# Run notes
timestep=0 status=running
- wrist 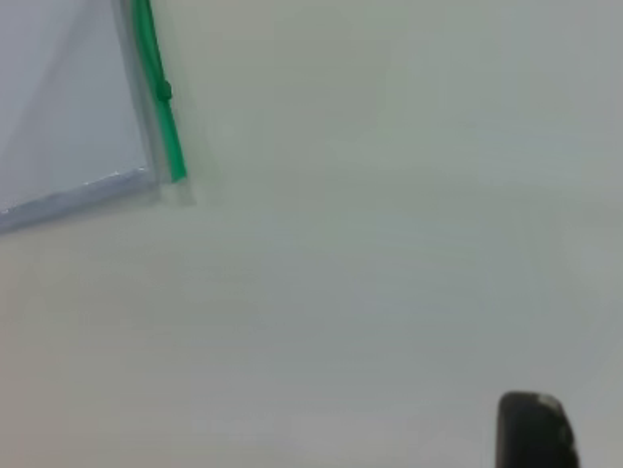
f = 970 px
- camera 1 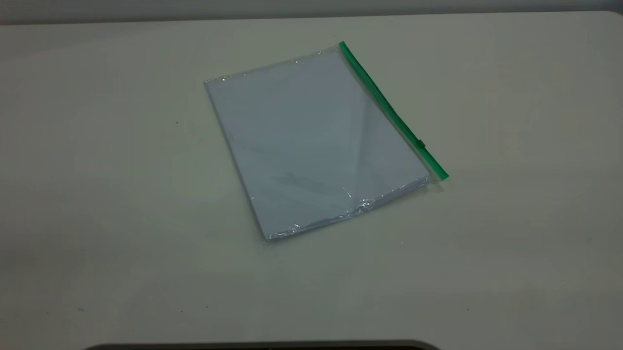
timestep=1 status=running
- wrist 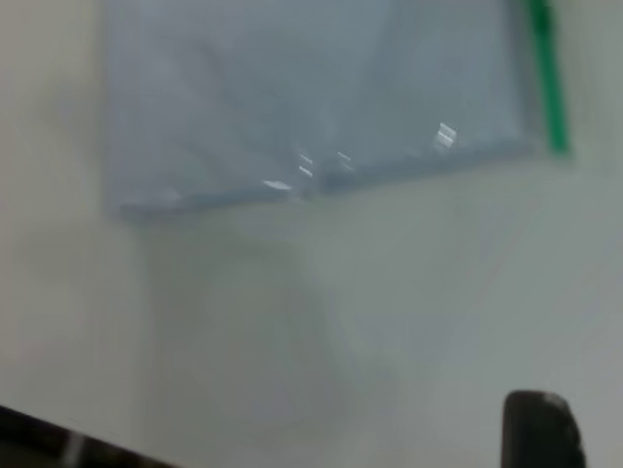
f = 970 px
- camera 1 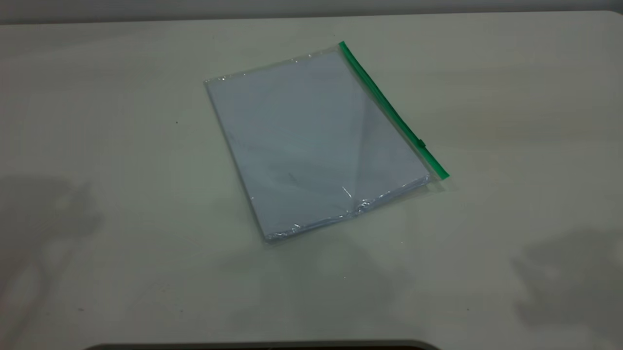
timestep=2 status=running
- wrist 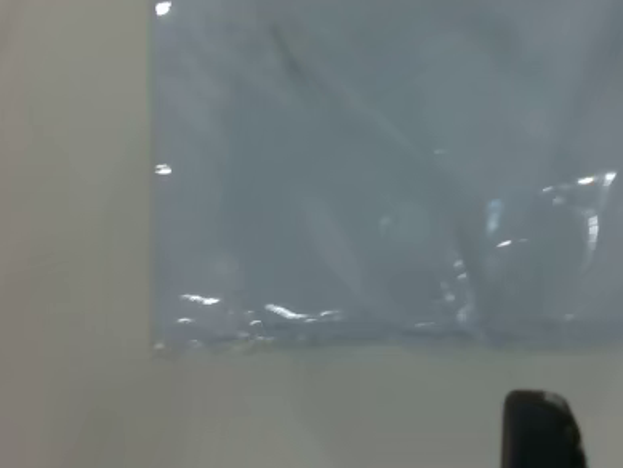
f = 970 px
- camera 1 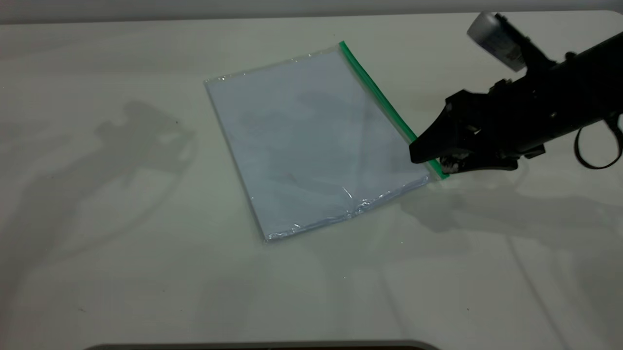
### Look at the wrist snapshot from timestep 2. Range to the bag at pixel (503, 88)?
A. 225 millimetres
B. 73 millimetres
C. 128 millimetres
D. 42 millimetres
A

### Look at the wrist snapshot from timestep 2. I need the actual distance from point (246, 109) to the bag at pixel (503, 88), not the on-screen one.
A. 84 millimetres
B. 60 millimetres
A

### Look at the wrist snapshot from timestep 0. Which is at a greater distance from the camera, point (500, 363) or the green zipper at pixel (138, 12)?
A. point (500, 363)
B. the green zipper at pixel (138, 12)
B

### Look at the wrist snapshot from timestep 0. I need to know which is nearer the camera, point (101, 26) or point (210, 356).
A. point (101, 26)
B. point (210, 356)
B

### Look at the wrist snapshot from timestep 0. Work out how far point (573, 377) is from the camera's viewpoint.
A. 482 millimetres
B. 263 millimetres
A

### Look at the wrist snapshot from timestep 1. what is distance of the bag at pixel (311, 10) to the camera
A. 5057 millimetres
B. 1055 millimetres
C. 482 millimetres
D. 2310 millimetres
C

